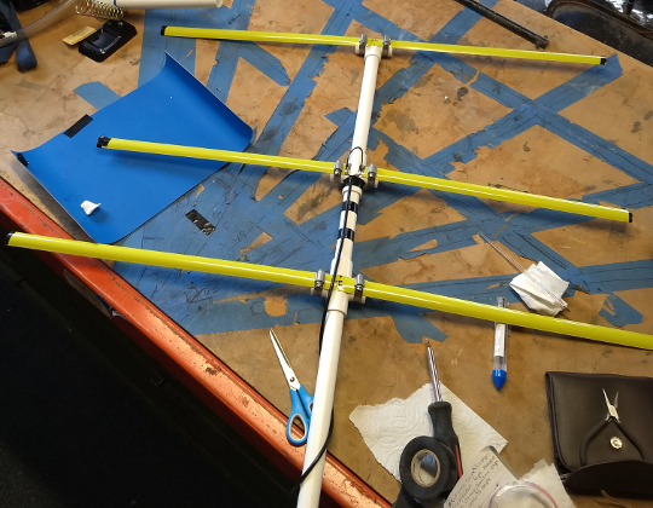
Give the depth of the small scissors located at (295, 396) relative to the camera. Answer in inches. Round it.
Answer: 34 in.
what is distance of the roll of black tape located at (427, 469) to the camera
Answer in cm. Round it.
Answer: 81 cm.
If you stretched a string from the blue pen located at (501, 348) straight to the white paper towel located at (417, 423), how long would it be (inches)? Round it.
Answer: 6 in.
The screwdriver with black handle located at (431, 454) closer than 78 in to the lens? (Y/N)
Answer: Y.
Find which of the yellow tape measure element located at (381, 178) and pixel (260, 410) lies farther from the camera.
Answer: The yellow tape measure element located at (381, 178).
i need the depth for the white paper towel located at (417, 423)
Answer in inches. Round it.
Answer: 34 in.
